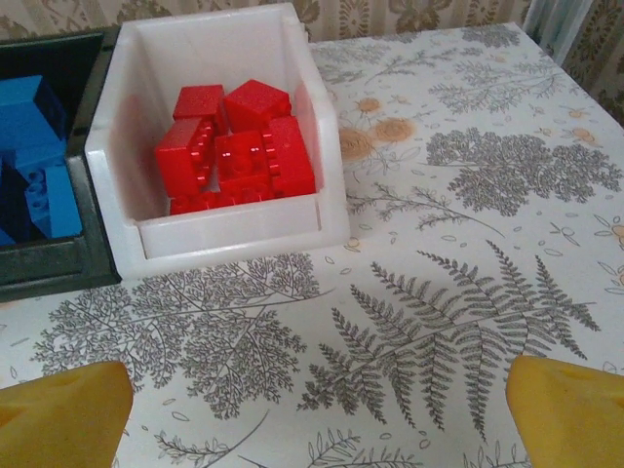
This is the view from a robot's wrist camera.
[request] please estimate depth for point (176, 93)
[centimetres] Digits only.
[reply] 29.3
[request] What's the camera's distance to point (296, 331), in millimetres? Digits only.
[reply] 201
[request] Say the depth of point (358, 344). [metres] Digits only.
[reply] 0.195
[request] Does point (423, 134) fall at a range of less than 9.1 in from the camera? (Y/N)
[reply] N
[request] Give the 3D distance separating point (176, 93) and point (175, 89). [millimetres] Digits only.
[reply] 3
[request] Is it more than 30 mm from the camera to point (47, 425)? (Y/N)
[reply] Y
